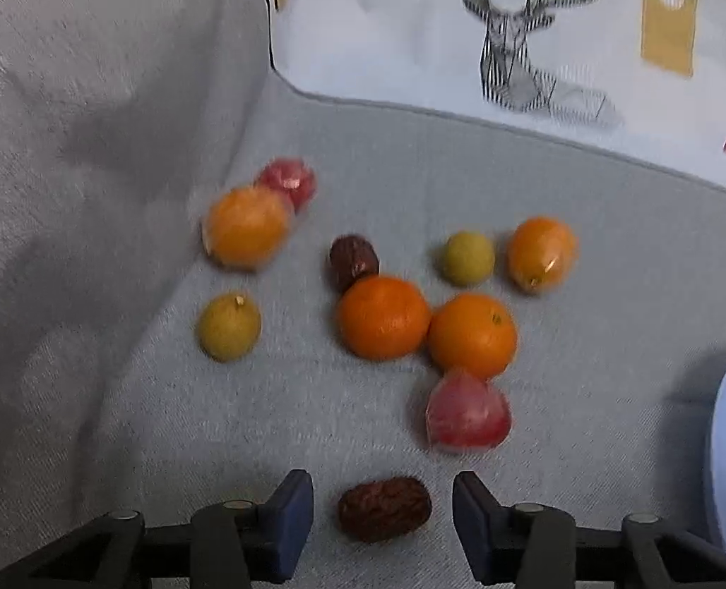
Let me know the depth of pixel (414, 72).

It's roughly 38.5 cm from the lens.

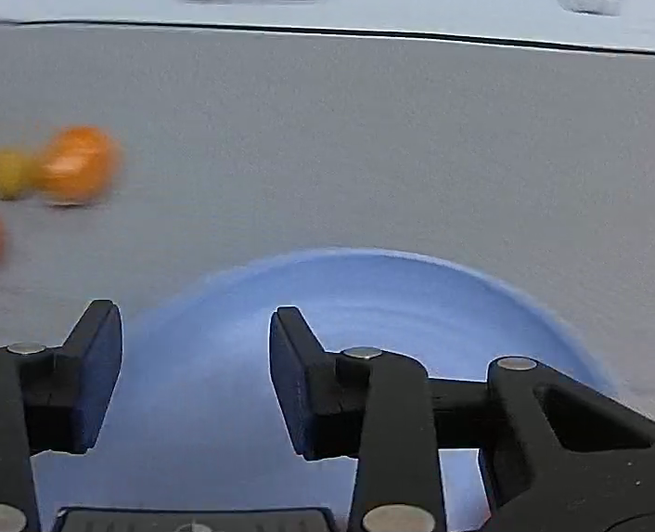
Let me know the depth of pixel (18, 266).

It's roughly 30.9 cm from the lens.

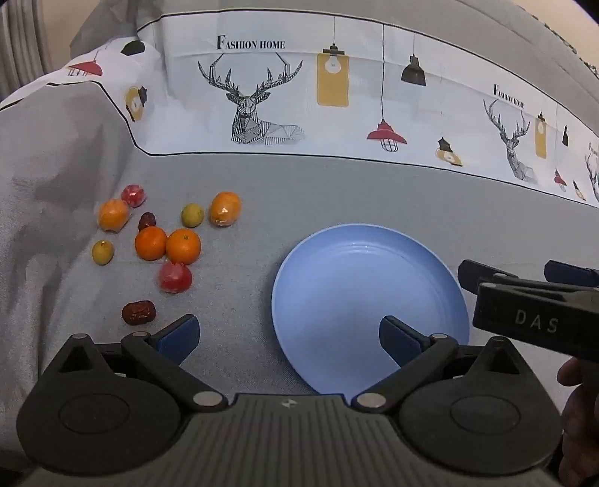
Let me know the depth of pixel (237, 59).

It's roughly 42.4 cm from the lens.

